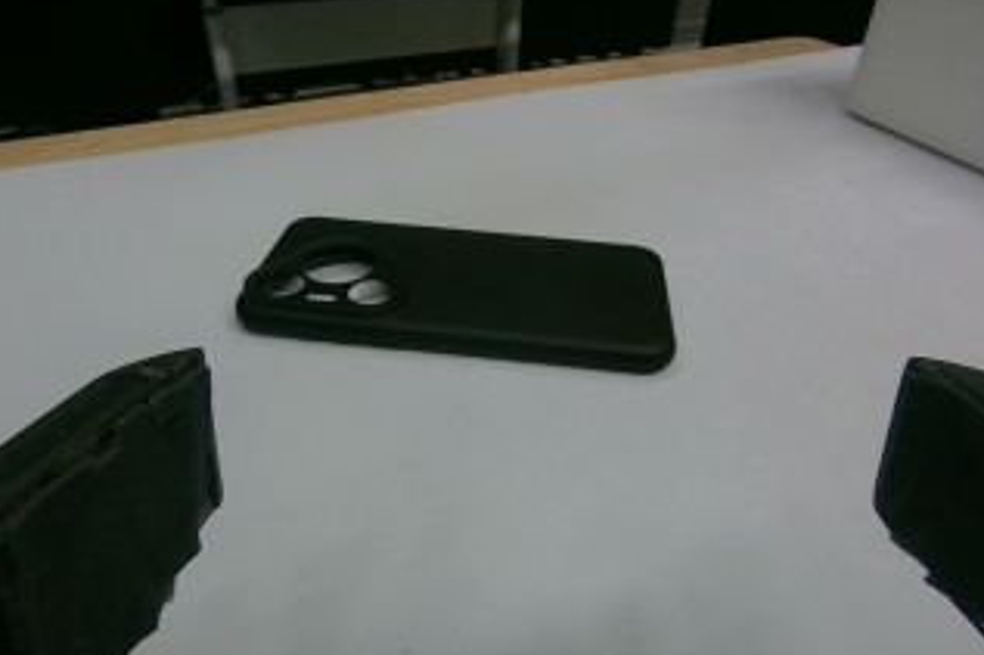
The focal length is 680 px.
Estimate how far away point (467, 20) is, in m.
1.740
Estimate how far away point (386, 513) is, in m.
0.192
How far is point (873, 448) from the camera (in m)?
0.220
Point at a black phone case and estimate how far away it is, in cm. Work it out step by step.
Location: (442, 290)
Edge pixels: (256, 270), (669, 313)
Apparent size = sqrt((669 - 256)^2 + (313 - 270)^2) = 415 px
Actual size ≈ 16.1 cm
Depth = focal length * actual size / apparent size = 680 * 16.1 / 415 = 26.4 cm
